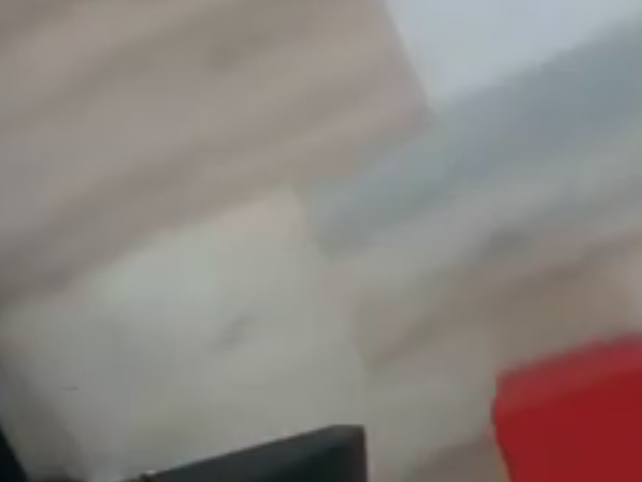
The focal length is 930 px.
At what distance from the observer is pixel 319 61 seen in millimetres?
175

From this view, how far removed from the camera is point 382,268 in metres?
0.176

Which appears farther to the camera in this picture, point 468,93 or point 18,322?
point 18,322

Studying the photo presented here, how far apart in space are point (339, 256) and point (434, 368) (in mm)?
28

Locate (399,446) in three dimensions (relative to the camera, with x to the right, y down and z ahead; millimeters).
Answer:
(16, 40, 179)

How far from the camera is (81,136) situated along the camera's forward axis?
186 millimetres

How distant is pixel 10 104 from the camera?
0.188 m

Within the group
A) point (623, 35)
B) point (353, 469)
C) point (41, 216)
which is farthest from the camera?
point (41, 216)

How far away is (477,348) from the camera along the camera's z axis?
174mm

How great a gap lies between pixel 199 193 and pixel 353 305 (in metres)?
0.036

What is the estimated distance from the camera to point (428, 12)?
0.557ft

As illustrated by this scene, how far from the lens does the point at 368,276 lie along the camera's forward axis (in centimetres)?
17.7

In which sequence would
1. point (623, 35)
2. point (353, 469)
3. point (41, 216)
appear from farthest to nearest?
point (41, 216)
point (623, 35)
point (353, 469)

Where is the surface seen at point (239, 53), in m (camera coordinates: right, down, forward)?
(-0.014, -0.034, 0.178)

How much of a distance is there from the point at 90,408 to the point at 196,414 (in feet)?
0.069

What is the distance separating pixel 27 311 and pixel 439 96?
0.294 ft

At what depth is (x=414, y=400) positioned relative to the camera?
0.177m

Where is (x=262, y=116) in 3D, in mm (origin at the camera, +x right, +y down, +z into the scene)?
(-10, -23, 178)

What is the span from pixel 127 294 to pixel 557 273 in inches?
3.23

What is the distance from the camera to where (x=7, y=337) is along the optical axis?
7.61 inches

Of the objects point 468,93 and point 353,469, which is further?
point 468,93

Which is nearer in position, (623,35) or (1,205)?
(623,35)

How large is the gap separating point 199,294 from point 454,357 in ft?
0.164
